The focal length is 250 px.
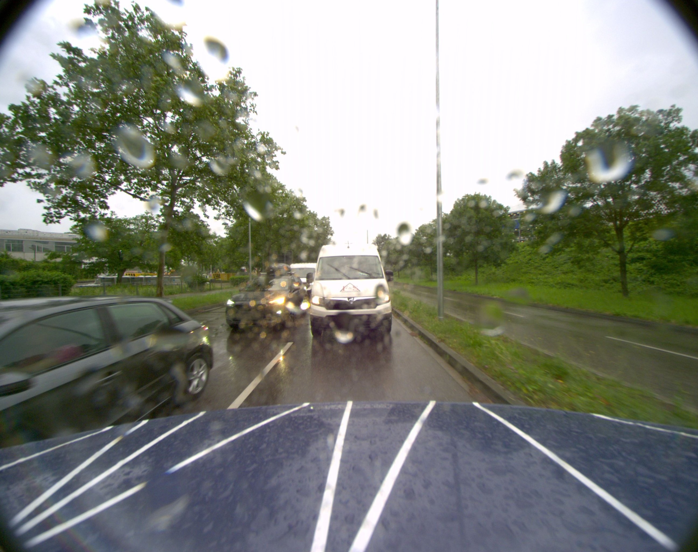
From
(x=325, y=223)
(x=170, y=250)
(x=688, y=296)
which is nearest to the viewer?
(x=688, y=296)

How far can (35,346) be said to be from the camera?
1.83m

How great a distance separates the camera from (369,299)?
225 inches

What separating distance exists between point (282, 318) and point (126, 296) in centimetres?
1940

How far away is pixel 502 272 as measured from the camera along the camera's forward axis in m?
31.2

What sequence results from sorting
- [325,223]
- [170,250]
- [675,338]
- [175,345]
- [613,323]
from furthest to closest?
[325,223] → [170,250] → [613,323] → [675,338] → [175,345]

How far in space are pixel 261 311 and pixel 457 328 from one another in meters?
5.42

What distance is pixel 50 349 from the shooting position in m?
1.90

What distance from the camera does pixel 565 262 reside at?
76.3 feet

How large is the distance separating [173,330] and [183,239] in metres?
14.1

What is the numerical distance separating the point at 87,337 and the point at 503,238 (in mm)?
28919

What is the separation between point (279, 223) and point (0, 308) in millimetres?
17297

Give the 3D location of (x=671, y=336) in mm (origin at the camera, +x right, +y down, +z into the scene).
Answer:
(9537, 1717, 7287)

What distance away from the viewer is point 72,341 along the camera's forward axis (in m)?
1.92

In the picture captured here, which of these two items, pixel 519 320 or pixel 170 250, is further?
pixel 170 250

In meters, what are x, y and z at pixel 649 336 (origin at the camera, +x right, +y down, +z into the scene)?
(9.98, 1.93, 8.18)

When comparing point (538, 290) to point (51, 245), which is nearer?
point (538, 290)

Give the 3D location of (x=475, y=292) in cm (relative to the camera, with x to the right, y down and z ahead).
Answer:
(1001, 109, 1956)

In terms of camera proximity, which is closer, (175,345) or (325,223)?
(175,345)

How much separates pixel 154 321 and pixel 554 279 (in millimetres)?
25916

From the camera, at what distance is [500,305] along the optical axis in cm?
1626

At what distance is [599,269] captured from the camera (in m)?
18.7

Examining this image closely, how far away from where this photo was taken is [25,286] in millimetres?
13863
